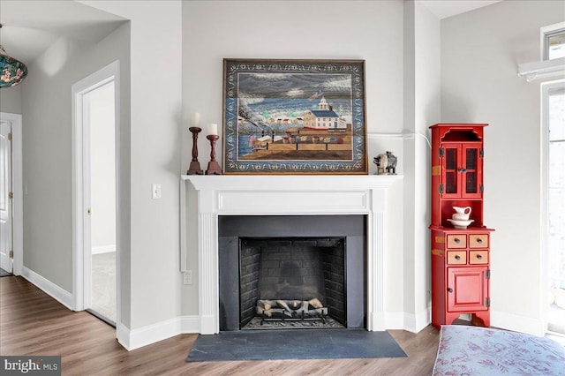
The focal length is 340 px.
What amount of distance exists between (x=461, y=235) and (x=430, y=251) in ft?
1.01

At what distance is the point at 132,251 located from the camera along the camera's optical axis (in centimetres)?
253

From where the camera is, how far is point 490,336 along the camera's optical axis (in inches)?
65.8

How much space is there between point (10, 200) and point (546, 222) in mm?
6053

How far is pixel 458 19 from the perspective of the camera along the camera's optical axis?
10.0ft

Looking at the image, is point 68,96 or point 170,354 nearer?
point 170,354

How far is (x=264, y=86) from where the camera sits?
9.22 ft

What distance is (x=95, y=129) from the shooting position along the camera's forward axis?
5.49 meters

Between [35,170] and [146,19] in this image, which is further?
[35,170]

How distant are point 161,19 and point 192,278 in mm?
2087

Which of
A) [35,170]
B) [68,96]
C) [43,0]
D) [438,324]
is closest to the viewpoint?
[43,0]

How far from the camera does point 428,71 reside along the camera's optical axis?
298cm

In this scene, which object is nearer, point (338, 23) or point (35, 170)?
point (338, 23)

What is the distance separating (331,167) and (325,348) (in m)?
1.40

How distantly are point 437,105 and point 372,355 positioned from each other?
220 cm

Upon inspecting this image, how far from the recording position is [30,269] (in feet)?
14.0

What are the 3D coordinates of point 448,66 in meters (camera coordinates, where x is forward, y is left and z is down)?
(3.09, -1.52, -1.11)

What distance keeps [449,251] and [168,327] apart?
2358 mm

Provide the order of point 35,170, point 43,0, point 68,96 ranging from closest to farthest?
1. point 43,0
2. point 68,96
3. point 35,170

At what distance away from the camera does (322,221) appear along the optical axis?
2.82 metres

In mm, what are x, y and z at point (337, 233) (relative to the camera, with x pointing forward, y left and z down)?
(2824, -461, 380)

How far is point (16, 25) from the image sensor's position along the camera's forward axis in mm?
2539

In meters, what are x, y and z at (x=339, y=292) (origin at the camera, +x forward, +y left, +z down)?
(2.89, -0.49, 0.89)
